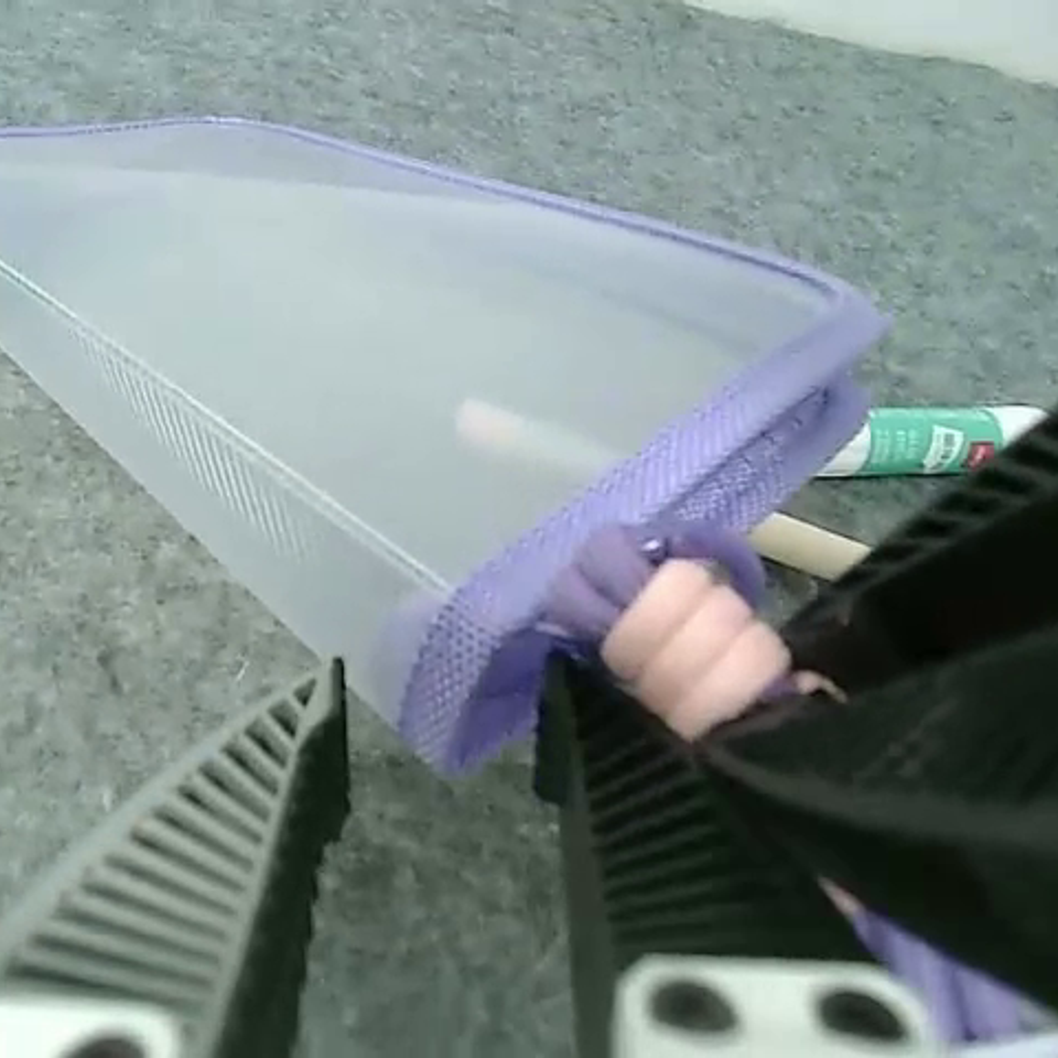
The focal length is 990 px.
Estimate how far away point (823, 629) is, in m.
0.108
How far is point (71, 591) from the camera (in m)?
0.218
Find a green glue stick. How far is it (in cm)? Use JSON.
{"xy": [902, 439], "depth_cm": 28.2}
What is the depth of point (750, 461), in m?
0.162
